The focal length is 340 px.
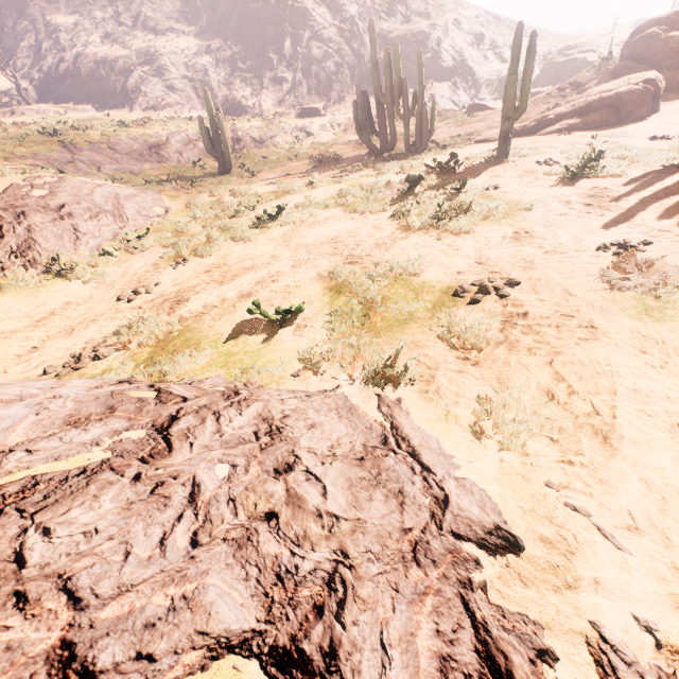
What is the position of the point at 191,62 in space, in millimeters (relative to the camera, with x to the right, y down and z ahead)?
(-19426, -36416, 44562)

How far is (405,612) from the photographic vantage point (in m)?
1.10

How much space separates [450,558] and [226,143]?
22.1m

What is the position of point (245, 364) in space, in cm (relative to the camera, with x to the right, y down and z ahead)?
(-106, 28, 384)

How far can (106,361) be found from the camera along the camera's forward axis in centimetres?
459

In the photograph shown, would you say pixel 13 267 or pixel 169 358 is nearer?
pixel 169 358

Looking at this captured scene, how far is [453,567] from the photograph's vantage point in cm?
136

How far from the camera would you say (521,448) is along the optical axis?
2.32 m

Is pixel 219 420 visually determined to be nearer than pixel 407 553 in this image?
No

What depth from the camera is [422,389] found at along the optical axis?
303 cm

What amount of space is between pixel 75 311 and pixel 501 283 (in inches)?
291

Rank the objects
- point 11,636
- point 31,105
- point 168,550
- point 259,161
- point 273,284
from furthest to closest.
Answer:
1. point 31,105
2. point 259,161
3. point 273,284
4. point 168,550
5. point 11,636

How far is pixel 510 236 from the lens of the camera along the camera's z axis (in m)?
6.03

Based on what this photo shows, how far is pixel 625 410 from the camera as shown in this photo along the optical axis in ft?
8.65

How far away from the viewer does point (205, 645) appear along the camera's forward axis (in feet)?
2.75

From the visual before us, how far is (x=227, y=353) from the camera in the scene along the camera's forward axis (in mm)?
4215

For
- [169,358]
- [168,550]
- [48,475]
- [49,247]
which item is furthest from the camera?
[49,247]

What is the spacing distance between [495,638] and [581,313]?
12.0 feet

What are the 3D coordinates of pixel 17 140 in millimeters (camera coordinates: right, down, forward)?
(-19502, -12048, 20562)

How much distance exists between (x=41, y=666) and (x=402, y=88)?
1908 cm

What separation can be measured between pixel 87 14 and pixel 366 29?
42.8 m

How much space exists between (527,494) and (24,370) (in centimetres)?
609

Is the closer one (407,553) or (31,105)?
(407,553)
